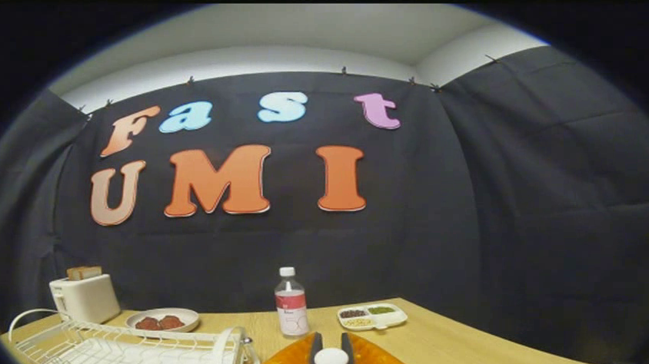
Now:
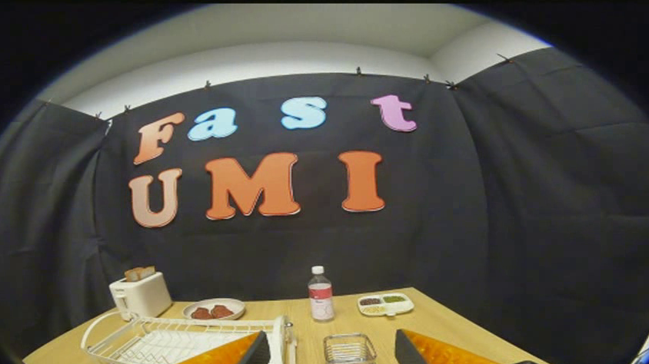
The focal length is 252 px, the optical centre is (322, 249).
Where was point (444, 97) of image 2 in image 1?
[428, 98]
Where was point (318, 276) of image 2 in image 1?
[288, 279]
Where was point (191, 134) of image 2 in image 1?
[163, 127]
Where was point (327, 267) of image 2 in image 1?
[297, 269]
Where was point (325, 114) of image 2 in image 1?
[305, 108]
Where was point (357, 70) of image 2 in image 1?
[343, 70]
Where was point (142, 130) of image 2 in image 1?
[116, 123]
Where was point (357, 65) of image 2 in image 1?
[343, 66]
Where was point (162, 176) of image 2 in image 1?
[125, 169]
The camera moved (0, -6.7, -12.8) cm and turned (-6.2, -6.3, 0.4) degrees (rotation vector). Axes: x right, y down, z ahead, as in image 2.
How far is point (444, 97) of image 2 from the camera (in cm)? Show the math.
Match in image 1: (428, 98)
Lens distortion: too large to triangulate
Depth by eye ≈ 82.8 cm
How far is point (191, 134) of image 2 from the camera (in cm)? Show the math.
Match in image 1: (163, 127)
Lens distortion: too large to triangulate
Depth by eye ≈ 80.1 cm
